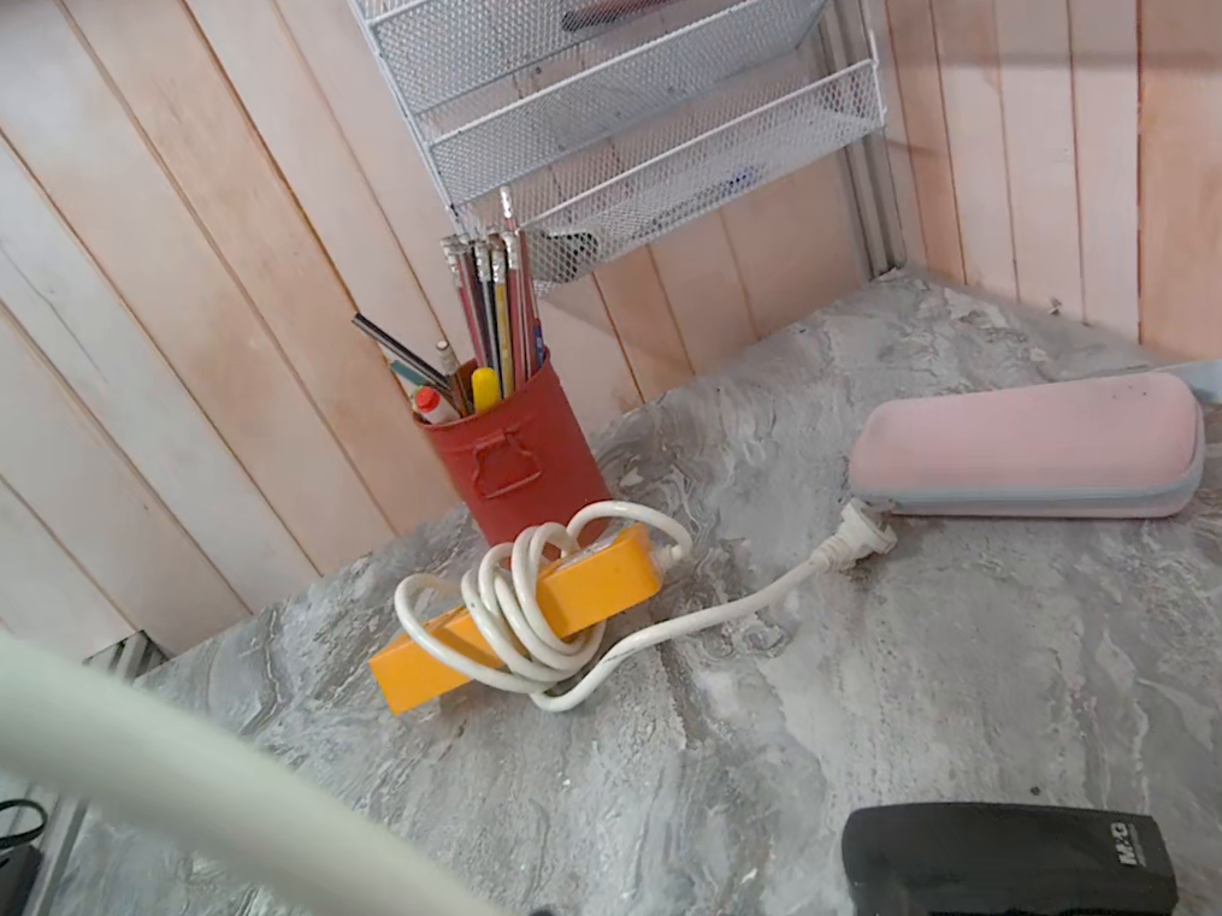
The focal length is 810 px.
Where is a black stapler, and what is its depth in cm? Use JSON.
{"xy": [1028, 878], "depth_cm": 24.9}
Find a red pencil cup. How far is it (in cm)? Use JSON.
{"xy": [514, 456], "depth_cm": 50.0}
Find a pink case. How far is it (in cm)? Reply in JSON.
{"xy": [1092, 447], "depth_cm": 39.6}
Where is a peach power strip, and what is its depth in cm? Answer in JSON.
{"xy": [611, 577], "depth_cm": 41.7}
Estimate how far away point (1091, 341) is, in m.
0.536
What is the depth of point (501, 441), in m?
0.489
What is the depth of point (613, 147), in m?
0.607
